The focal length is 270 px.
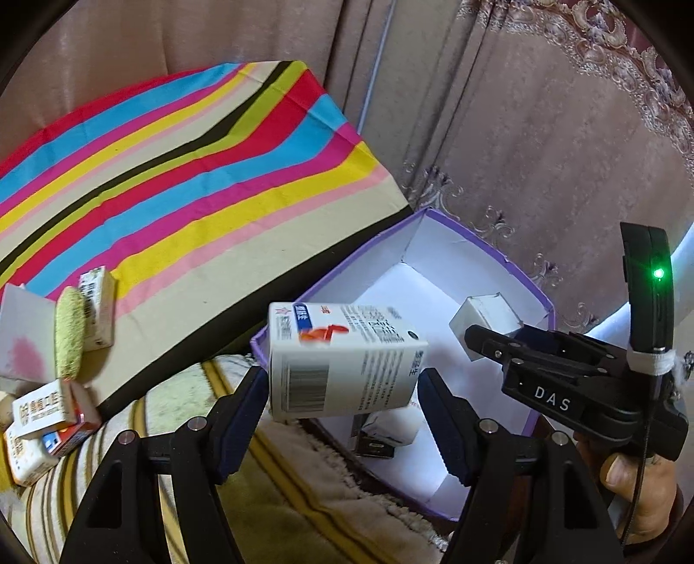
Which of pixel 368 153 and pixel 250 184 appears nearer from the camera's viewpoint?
pixel 250 184

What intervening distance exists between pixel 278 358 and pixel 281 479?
0.228 ft

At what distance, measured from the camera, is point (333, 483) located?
121 millimetres

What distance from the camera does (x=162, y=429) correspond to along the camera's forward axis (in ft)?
0.382

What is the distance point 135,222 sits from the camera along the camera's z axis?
0.805 ft

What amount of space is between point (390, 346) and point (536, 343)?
0.148 m

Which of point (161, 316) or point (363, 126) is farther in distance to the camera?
point (363, 126)

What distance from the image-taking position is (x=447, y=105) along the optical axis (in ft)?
2.207

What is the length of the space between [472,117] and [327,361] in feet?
3.072

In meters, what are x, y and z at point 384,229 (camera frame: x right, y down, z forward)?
(0.049, -0.083, 0.306)

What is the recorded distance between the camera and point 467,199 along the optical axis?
2.808 ft

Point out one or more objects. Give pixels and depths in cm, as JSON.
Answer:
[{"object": "medicine carton", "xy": [343, 356], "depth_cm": 9.8}]

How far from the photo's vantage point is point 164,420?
0.402 ft

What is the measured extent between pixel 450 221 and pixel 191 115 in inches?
21.38

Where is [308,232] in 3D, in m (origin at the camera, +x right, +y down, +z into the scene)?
(-0.037, -0.072, 0.279)

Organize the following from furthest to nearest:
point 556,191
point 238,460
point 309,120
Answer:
point 556,191, point 309,120, point 238,460

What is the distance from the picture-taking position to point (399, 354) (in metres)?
0.104

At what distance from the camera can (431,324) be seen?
0.371m
